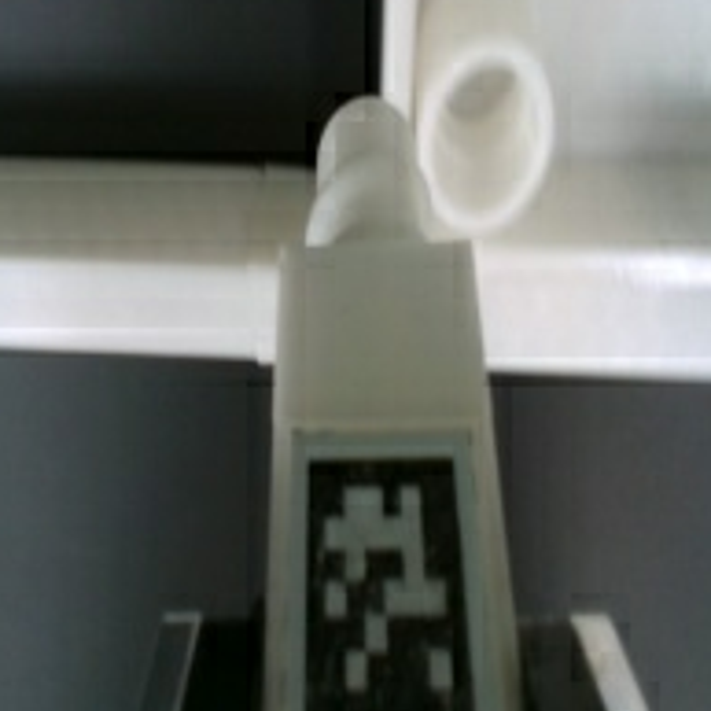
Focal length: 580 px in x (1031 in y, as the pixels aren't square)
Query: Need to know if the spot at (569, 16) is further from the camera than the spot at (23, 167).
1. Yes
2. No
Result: 2.
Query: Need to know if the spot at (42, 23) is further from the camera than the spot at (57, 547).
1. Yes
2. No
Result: 2.
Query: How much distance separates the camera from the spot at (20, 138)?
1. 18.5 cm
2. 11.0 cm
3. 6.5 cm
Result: 1.
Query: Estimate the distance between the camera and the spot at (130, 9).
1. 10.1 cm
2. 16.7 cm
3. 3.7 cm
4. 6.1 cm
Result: 2.
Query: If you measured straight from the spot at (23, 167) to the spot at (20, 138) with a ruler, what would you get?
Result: 0.5 cm.
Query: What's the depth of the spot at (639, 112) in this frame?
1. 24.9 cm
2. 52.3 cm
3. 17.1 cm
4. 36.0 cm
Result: 3.
